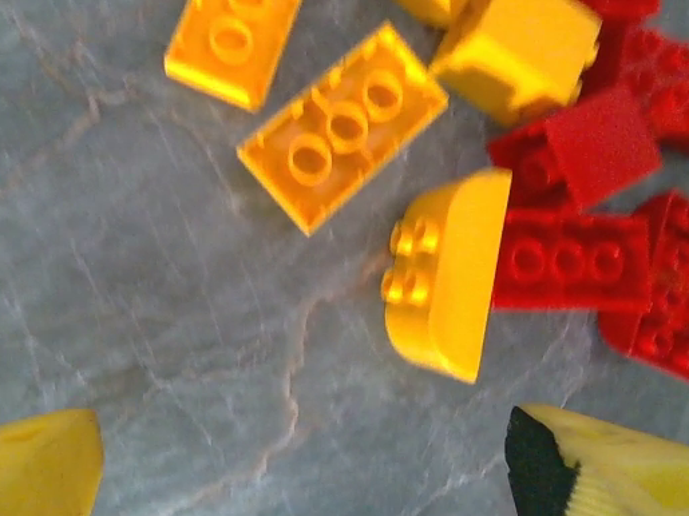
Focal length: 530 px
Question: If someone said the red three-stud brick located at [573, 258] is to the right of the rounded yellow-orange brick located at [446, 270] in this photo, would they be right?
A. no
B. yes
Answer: B. yes

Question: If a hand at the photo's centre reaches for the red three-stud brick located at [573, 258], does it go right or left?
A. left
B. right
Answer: B. right

